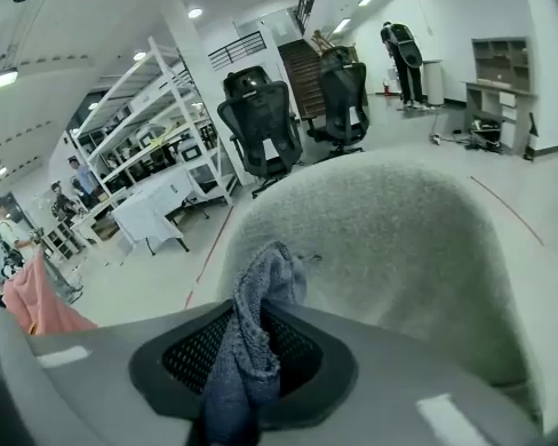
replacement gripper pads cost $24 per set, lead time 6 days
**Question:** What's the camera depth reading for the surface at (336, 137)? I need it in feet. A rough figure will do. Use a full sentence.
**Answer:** The surface at (336, 137) lies at roughly 5 ft from the camera.

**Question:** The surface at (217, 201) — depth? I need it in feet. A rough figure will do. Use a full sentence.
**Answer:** The surface at (217, 201) sits 7 ft from the camera.

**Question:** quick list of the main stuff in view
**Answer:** cloth, office chairs, white shelving, covered table, desk, stairs, people

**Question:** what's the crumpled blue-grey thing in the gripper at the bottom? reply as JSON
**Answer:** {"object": "cloth"}

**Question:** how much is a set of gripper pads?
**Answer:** $24 per set

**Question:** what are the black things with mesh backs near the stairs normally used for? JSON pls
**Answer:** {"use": "sitting on, e.g. at a desk"}

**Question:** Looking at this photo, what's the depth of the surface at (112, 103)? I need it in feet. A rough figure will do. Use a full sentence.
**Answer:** From where the picture was taken, the surface at (112, 103) is about 4 ft away.

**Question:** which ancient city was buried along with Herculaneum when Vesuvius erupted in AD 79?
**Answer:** Pompeii was buried along with Herculaneum in that eruption.

